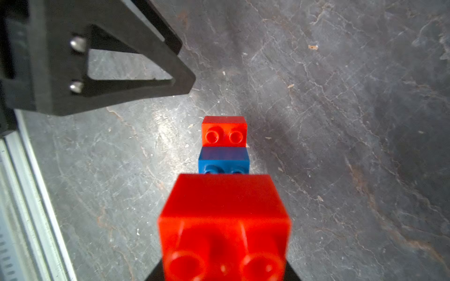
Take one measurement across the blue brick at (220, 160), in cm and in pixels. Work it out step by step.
Actual span: about 3.1 cm
Edges: (198, 160), (249, 160)
Span in the image = 249 - 198 = 51 px
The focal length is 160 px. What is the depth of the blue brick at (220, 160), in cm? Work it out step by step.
Depth = focal length * actual span / span in the image = 160 * 3.1 / 51 = 9.7 cm
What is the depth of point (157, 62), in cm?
9.3
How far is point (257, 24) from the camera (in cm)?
16.2
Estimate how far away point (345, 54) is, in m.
0.150
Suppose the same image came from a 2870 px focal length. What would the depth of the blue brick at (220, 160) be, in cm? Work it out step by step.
Depth = focal length * actual span / span in the image = 2870 * 3.1 / 51 = 174.5 cm
